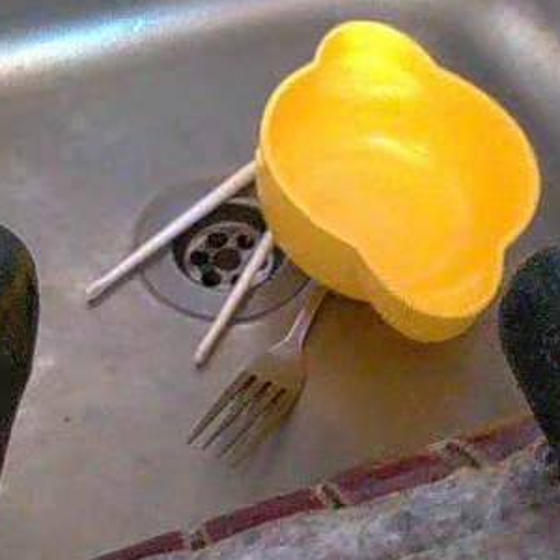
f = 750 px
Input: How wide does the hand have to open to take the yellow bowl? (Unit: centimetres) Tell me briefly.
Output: I'd say 10.3 centimeters.
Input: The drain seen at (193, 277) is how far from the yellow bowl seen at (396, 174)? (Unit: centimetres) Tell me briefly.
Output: Looks like 9.4 centimeters.
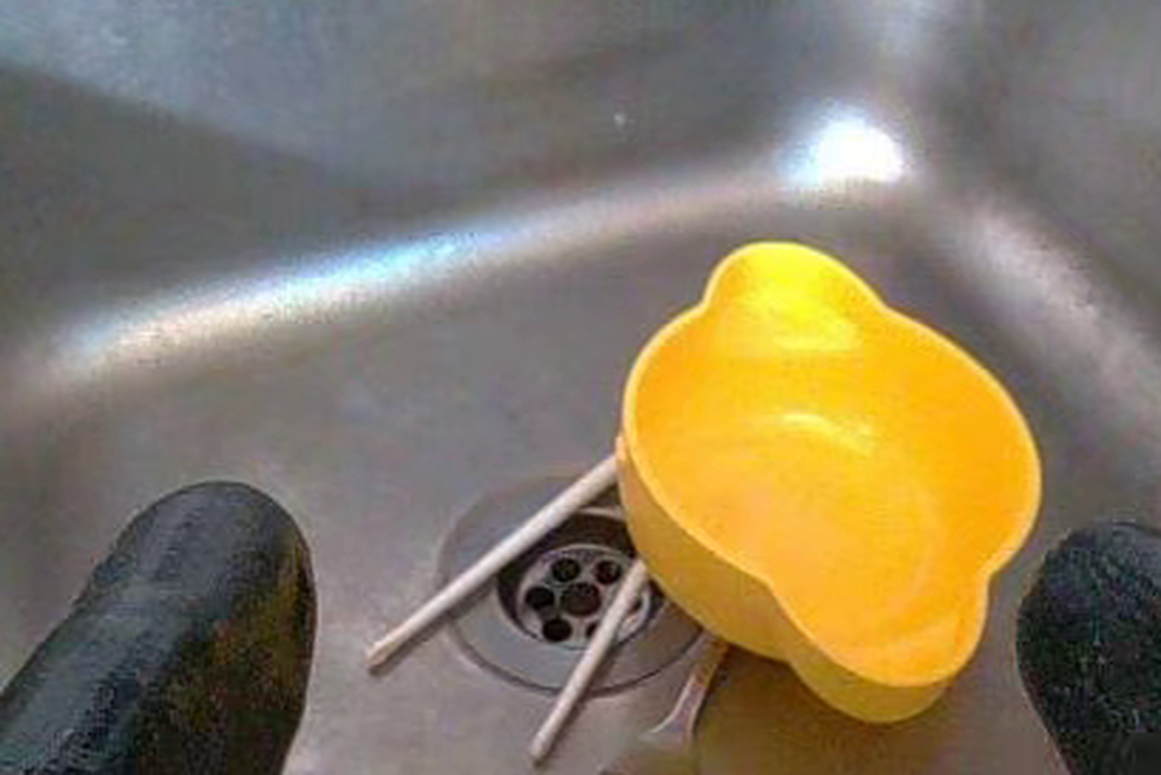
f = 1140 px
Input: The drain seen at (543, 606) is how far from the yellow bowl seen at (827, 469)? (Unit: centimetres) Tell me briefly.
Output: Looks like 8.9 centimeters.
